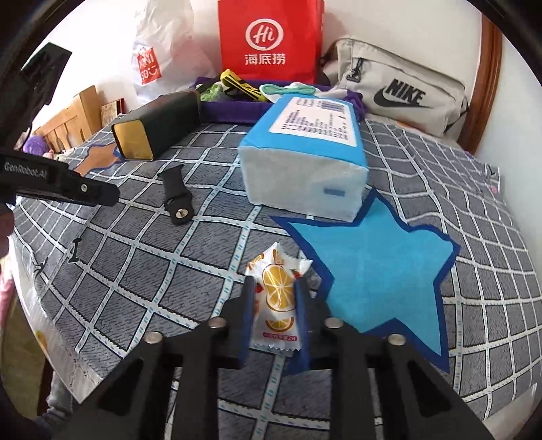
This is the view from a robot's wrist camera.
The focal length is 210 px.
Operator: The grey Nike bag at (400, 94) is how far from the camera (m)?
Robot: about 0.310 m
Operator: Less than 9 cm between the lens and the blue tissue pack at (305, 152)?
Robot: no
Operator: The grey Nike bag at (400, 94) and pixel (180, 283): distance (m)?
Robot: about 0.491 m
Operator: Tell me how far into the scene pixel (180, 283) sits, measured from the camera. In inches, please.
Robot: about 4.9 in
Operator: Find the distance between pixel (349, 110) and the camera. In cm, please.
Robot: about 18.6 cm
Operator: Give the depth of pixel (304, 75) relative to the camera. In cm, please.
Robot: about 36.7 cm
